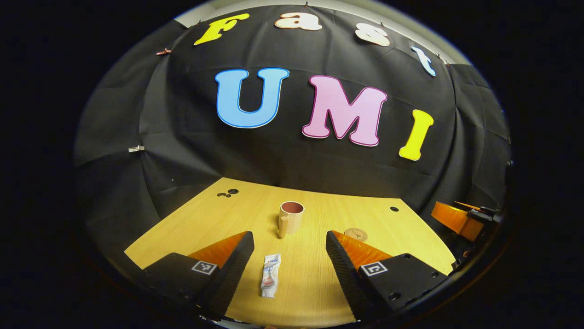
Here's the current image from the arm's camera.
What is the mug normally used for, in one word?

Drinking

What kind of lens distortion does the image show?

Strong fisheye distortion

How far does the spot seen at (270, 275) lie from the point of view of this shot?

25.2 centimeters

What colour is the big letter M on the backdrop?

The big letter M is pink.

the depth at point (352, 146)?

60.1 centimeters

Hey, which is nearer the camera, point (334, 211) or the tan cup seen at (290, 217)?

the tan cup seen at (290, 217)

